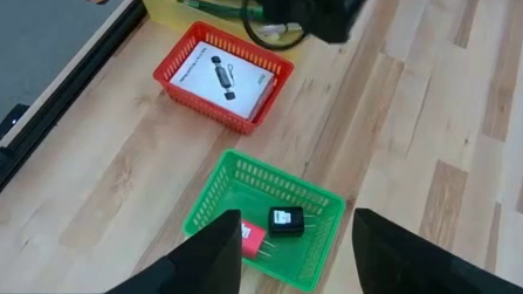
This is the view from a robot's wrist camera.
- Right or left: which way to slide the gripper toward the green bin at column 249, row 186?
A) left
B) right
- A
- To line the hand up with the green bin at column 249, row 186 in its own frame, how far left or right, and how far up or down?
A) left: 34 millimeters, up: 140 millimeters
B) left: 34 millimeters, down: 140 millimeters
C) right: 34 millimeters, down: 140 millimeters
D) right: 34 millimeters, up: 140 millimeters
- B
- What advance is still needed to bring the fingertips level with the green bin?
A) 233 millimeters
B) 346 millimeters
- B
